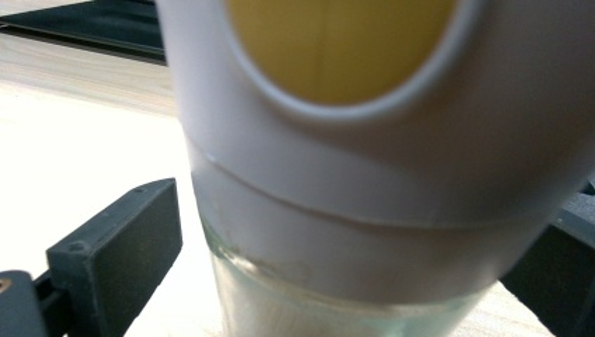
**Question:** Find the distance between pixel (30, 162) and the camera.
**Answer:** 22.4 cm.

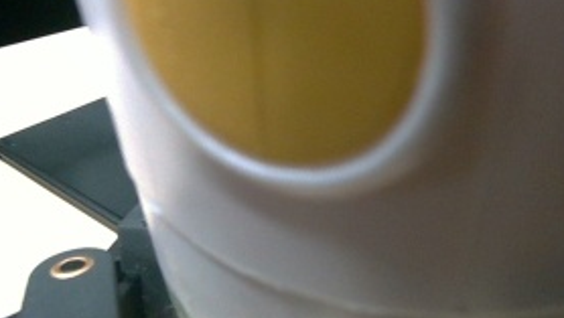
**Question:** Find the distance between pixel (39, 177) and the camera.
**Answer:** 33.2 cm.

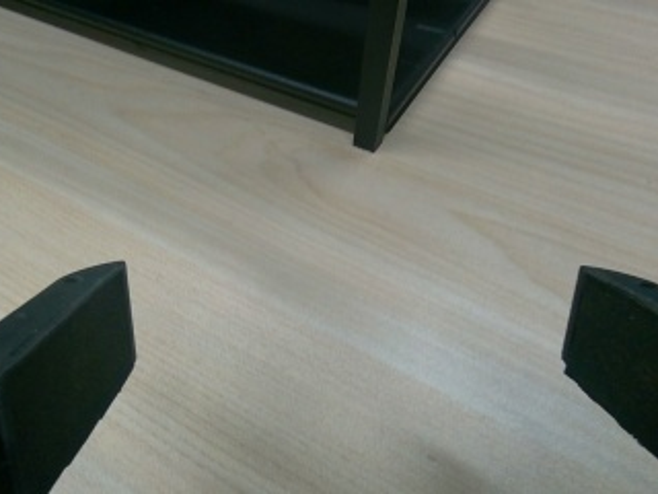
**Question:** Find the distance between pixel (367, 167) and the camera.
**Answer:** 27.7 cm.

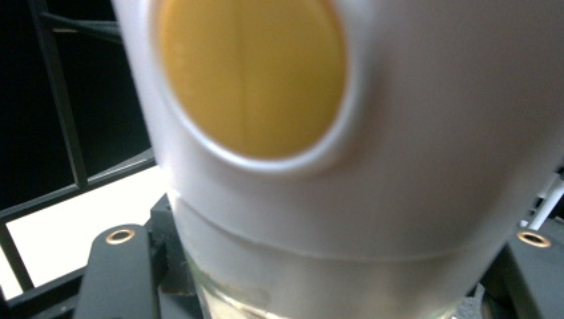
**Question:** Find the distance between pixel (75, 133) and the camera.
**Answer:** 30.3 cm.

